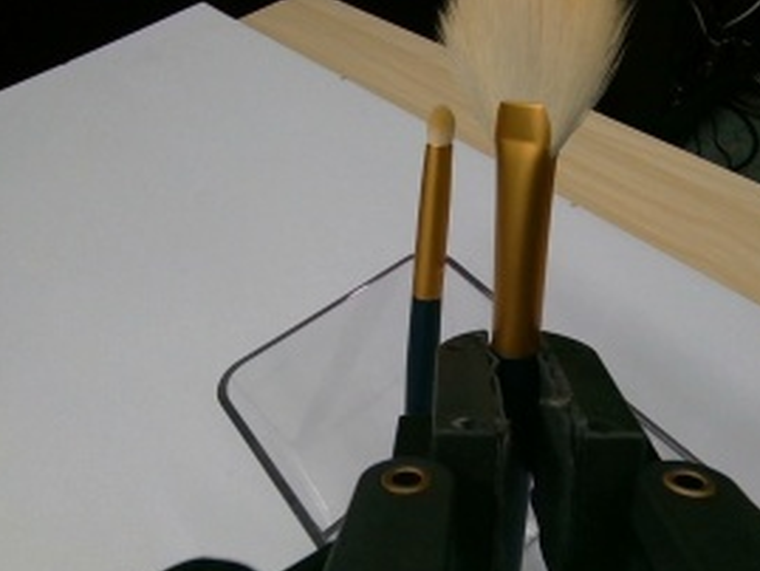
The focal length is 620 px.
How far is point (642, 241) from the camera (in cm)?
31.8
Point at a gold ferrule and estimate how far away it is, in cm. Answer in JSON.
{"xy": [526, 159], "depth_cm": 8.5}
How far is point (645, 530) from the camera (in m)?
0.066
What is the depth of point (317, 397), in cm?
15.2
